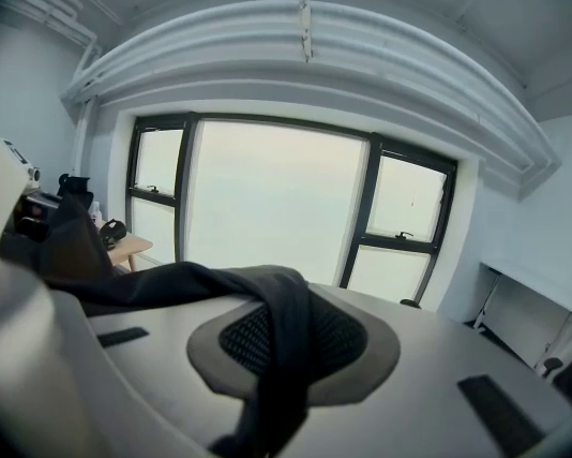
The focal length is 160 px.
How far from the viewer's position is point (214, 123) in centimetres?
130.2

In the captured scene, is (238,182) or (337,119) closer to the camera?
(337,119)

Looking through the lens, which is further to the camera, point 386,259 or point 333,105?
point 386,259

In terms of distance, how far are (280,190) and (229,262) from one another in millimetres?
881

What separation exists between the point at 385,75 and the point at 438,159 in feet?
3.125

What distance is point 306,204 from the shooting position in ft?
4.491

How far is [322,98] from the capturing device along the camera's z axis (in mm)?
852

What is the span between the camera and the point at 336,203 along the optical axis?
4.367 ft

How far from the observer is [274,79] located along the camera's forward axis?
0.848 meters

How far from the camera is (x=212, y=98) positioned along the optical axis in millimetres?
937

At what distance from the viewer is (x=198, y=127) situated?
4.289ft

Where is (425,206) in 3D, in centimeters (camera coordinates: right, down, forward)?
(129.3, -17.5, 118.9)

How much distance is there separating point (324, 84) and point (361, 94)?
26.9cm

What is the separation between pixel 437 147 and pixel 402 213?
66.1 cm

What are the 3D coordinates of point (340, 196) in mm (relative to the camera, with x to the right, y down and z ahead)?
(462, -270, 1314)

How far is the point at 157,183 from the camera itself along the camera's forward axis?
60.09 inches

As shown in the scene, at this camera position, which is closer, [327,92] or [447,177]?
[327,92]
